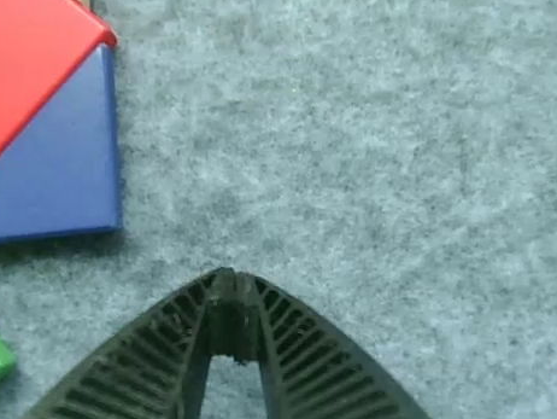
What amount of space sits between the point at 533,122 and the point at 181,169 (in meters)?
0.09

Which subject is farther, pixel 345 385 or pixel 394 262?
pixel 394 262

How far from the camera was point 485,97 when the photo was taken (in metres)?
0.14

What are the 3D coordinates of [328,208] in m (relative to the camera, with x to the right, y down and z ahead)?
(0.013, 0.000, 0.137)

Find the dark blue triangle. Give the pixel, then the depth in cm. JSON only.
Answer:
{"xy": [42, 180], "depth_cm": 12.8}

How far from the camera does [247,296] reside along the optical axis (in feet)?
0.38

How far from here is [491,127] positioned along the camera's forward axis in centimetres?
13.9

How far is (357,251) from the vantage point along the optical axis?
0.14 metres

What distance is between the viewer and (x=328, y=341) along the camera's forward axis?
102mm

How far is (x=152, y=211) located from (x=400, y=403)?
7.7 centimetres

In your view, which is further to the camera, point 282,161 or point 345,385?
point 282,161

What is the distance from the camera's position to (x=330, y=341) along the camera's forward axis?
0.334 ft

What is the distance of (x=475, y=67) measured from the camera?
140mm

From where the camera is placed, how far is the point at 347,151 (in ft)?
0.45

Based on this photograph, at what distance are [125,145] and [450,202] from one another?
83mm

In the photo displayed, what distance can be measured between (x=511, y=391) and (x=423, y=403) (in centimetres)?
2.1

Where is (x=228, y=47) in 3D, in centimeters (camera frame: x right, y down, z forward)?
(-1.3, -4.2, 14.1)
